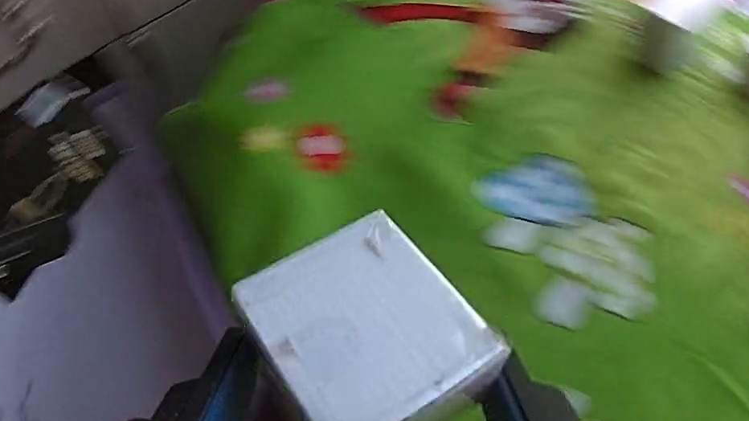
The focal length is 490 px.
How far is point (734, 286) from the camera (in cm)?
19.1
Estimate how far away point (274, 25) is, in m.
0.307
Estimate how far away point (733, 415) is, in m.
0.157
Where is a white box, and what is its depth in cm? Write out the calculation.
Position in the image: (362, 328)
Edges: (288, 392), (445, 278)
Size in pixels = √((445 - 288)² + (392 - 278)²) = 194 px
True size ≈ 3.9 cm
Distance from the camera = focal length × true size / size in pixels = 490 × 3.9 / 194 = 9.9 cm
